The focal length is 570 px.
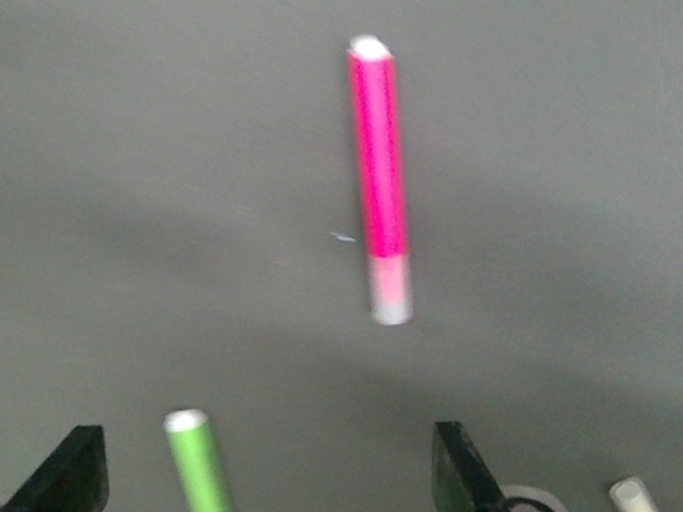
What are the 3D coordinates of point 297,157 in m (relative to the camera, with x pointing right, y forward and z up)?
(-0.021, 0.265, 0.046)

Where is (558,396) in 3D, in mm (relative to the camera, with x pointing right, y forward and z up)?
(112, 302, -73)

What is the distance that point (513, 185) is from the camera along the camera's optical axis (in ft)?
0.866

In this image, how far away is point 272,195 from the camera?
0.895ft

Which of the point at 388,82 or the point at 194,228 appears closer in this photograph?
the point at 388,82

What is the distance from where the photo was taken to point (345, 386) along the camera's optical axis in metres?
0.308

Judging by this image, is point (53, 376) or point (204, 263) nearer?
point (204, 263)

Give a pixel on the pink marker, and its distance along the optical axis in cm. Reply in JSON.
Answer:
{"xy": [379, 175], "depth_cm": 25.7}

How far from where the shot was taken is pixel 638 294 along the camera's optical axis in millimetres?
279

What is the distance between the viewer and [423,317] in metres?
0.291

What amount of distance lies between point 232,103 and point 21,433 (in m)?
0.243

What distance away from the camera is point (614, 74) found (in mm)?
244

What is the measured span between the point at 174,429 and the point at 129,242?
109 mm

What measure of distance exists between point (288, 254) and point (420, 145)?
83 mm

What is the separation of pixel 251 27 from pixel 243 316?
14.2cm

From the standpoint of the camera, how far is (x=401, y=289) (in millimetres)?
283

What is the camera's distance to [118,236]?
0.935 ft
